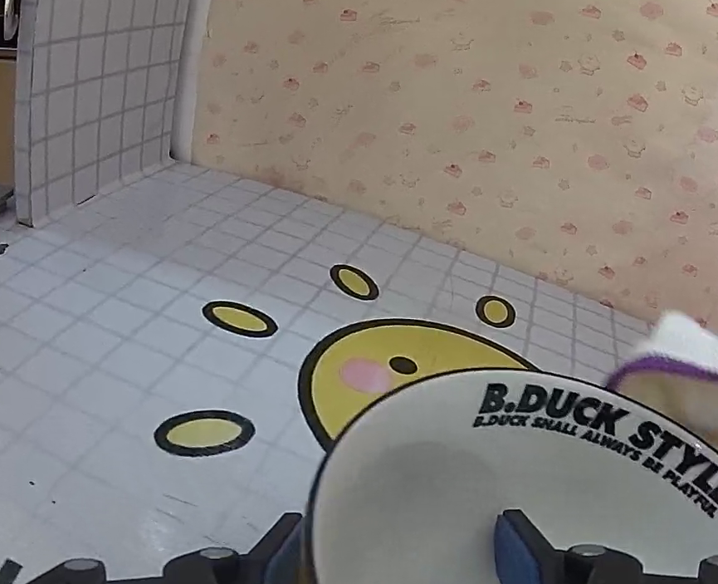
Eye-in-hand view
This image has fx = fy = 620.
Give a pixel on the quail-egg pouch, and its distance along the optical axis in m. I can't tell, because I don't see any quail-egg pouch.
How far away does the tiled partition near (92, 69) sit from the point where this was shot? Measure in m. A rough figure will do. Looking through the camera, the tiled partition near (92, 69) is about 0.30 m away.
Point to the white gridded tabletop, then give the depth in m. (75, 368), 0.21 m
